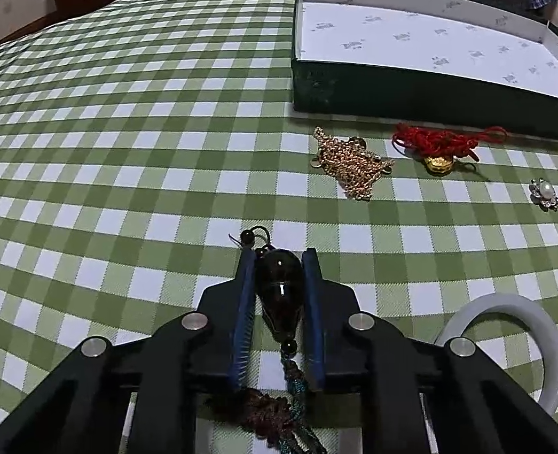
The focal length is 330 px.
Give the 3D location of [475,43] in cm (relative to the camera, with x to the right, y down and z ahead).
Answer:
(20.4, -17.9, 25.3)

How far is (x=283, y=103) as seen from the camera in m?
0.193

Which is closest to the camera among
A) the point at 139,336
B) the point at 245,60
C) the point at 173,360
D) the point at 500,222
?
the point at 173,360

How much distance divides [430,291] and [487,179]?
0.082 meters

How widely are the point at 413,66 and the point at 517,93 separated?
9.1cm

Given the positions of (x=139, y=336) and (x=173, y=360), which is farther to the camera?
(x=139, y=336)

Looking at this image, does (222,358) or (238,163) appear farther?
(238,163)

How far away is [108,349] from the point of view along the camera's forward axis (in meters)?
0.066

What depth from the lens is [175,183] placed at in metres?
0.160

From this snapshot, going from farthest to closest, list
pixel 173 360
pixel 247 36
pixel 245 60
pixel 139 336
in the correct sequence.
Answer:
pixel 247 36 > pixel 245 60 > pixel 139 336 > pixel 173 360

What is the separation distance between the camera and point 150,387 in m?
0.058

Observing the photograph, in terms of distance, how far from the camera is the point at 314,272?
0.343 feet

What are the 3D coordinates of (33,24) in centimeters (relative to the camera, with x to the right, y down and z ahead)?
(-173.1, -130.7, 147.4)

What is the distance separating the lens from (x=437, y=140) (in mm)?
158

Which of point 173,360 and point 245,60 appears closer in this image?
point 173,360

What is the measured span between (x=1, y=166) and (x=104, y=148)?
9.2cm

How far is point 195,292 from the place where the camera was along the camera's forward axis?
12.9 centimetres

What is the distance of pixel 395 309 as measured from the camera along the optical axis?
4.88 inches

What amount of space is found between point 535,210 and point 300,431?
164 mm

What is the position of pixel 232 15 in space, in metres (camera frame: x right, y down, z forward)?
(-0.047, -0.205, 0.274)

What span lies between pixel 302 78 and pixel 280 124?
0.030 meters

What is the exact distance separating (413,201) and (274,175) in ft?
0.230

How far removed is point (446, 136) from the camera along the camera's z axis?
0.512 feet
